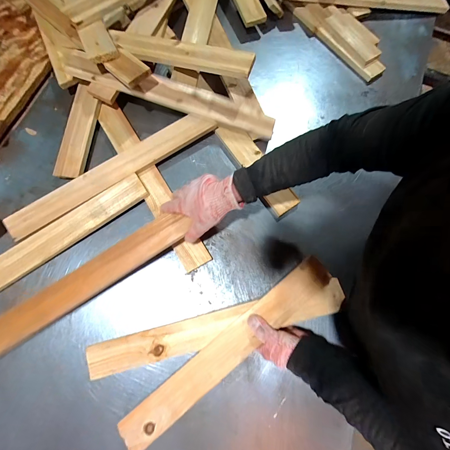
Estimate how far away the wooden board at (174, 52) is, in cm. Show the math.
Endpoints: (113, 41), (252, 66)
Actual size ≈ 31.7 cm
Size in pixels = √((252 - 113)² + (66 - 41)²) = 141 px
Focal length ≈ 230 px
Depth = focal length × actual size / size in pixels = 230 × 31.7 / 141 = 51.7 cm
